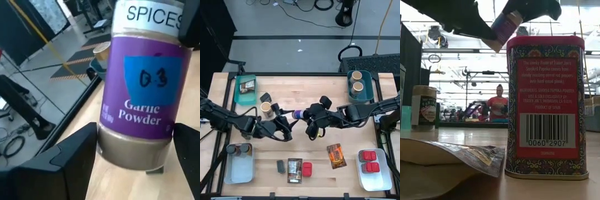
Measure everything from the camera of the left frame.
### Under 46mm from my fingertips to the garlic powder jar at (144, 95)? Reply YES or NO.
YES.

